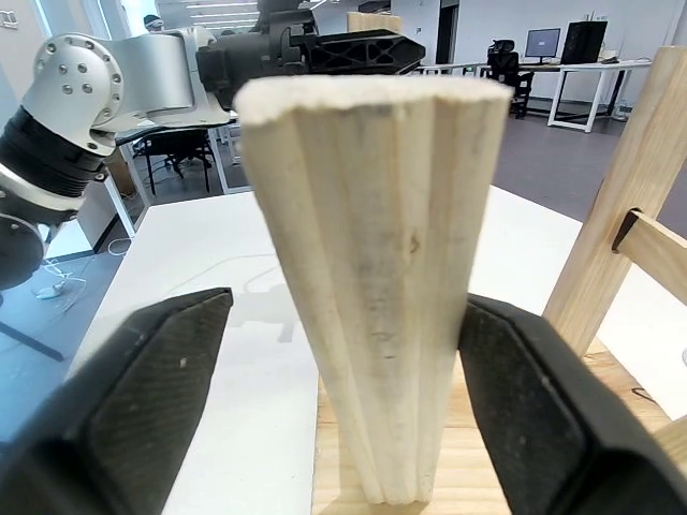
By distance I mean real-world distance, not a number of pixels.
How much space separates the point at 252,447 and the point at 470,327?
0.21 m

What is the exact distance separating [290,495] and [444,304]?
0.19 m

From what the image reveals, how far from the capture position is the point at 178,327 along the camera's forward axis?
0.234ft

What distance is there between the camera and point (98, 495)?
0.05 meters

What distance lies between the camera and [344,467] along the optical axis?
0.22 meters

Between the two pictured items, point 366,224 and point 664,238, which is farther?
point 664,238

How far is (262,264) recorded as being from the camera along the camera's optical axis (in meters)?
0.46

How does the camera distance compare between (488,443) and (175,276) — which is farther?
(175,276)

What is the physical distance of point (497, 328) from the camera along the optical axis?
0.07 metres

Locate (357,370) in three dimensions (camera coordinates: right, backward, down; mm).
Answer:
(5, -96, 28)

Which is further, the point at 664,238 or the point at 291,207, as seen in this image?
the point at 664,238

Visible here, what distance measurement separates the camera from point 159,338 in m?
0.07

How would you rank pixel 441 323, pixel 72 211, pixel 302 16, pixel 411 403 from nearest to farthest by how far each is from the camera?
pixel 441 323 < pixel 411 403 < pixel 302 16 < pixel 72 211

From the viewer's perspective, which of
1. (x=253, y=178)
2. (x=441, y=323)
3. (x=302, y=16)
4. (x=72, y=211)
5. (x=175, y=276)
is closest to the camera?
(x=253, y=178)

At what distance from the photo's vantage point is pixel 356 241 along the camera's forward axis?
0.228ft

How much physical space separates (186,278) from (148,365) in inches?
16.45

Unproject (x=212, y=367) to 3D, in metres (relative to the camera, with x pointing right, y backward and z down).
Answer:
(-0.036, -0.090, 0.025)

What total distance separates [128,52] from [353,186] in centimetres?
23.7

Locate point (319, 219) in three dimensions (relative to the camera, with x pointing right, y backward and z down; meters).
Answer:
(-0.005, -0.067, -0.012)

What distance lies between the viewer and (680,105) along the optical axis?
139 millimetres

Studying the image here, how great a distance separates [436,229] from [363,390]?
0.06 meters

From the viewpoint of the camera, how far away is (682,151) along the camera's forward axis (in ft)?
0.49

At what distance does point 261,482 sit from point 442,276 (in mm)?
209
